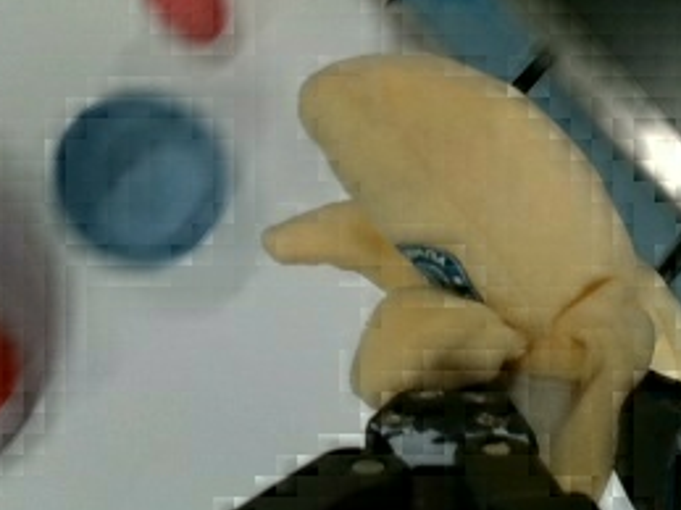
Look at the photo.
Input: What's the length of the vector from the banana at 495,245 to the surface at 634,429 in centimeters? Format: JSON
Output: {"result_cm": 4.3}
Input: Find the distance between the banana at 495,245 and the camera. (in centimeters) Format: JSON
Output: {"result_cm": 15.3}
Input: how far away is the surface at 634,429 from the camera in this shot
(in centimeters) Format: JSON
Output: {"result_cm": 15.1}
